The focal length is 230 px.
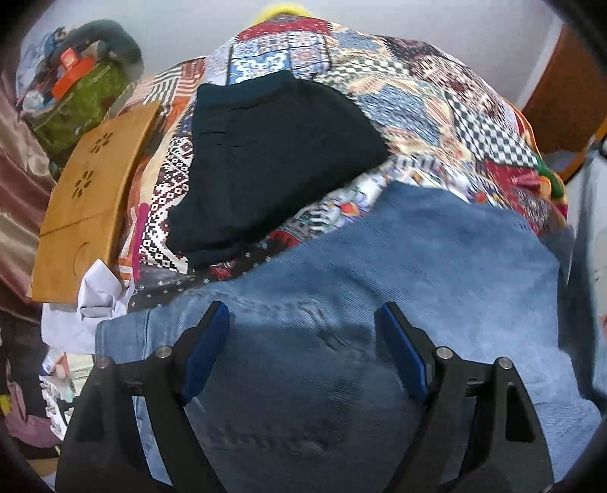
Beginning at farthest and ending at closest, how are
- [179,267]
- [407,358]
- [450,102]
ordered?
1. [450,102]
2. [179,267]
3. [407,358]

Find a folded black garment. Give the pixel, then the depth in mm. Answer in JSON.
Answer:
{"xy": [273, 159], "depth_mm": 240}

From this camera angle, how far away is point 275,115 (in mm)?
284

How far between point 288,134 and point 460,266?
0.22 metres

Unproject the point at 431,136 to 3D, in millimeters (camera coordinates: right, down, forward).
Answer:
(167, -142, 249)

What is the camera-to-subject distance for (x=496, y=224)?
0.461 ft

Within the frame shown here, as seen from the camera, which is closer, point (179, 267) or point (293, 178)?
point (293, 178)

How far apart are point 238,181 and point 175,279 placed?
13.7cm

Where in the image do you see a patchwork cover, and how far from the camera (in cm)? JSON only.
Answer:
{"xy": [436, 94], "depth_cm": 27.3}

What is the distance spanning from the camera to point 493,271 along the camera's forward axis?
0.431 ft

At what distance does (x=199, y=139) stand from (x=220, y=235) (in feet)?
0.48

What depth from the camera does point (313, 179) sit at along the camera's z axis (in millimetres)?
218

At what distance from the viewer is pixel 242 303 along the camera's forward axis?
146 mm

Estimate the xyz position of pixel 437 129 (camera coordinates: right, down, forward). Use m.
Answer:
(0.183, -0.157, 0.252)

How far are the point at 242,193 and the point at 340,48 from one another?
43.3cm

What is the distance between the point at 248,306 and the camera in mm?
142

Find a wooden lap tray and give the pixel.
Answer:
(91,201)

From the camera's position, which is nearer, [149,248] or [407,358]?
[407,358]

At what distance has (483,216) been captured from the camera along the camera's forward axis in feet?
0.46

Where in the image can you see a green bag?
[79, 102]

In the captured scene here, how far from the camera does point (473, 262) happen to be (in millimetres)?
132
